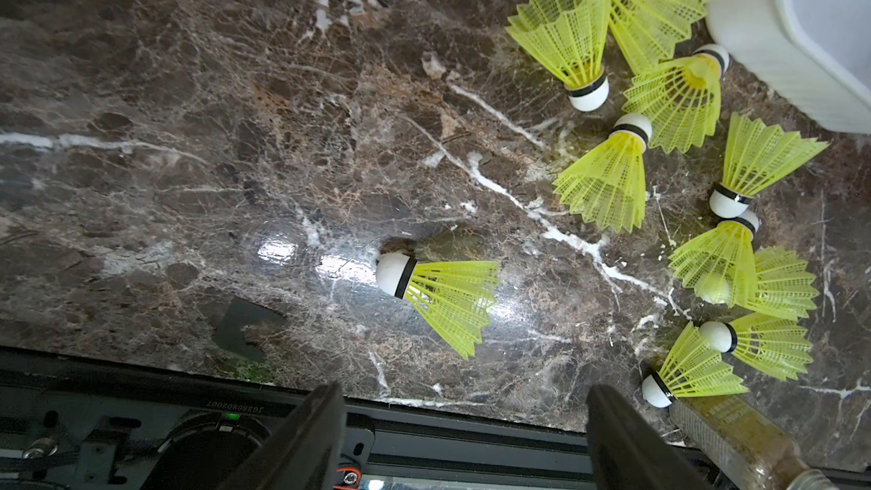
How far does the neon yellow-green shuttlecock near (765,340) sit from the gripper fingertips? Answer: Roughly 36.2 cm
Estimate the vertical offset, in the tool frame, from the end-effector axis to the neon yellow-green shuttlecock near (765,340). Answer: 15.3 cm down
